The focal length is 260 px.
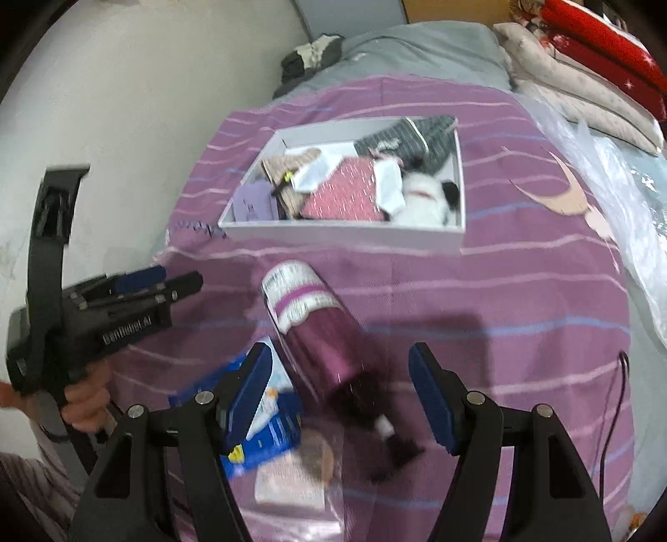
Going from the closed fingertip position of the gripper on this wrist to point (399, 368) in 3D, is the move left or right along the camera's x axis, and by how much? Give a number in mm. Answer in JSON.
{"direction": "right", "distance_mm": 42}

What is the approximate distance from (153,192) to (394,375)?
0.57 meters

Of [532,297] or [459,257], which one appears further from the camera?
[459,257]

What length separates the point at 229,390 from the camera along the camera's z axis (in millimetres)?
78

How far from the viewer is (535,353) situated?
138mm

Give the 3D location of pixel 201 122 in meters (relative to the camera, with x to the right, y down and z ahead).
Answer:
(-0.349, -0.397, 0.487)

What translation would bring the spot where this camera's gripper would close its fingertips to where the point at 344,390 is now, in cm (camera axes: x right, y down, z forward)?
(0.2, 2.9, 1.2)

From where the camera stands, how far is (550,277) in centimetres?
15.6

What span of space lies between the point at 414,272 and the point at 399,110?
0.26 m

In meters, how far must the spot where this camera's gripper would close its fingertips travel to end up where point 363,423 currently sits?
0.05

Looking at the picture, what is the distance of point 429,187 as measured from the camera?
0.21 m

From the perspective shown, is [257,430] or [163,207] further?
[163,207]

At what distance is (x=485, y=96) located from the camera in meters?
0.28

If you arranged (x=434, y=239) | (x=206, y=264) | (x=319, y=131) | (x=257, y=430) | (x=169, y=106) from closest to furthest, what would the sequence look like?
(x=257, y=430) → (x=434, y=239) → (x=206, y=264) → (x=319, y=131) → (x=169, y=106)

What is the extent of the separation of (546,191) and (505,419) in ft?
0.84

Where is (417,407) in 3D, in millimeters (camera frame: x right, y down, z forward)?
(53, 87, 155)

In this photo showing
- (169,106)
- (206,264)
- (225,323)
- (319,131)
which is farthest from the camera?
(169,106)

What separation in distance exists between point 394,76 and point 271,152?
275mm

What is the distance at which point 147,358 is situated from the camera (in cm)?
22.6

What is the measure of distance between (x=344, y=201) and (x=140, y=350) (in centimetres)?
28.5

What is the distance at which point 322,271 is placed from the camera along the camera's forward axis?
0.24 m

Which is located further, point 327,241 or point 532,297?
point 327,241

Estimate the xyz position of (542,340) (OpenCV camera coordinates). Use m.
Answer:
(0.147, 0.044, 0.139)

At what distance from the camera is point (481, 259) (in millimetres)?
198

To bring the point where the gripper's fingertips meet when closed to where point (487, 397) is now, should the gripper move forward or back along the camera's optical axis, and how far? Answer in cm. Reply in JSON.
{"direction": "back", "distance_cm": 5.9}

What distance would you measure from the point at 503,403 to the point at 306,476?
0.460ft

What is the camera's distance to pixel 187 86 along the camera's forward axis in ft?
1.33
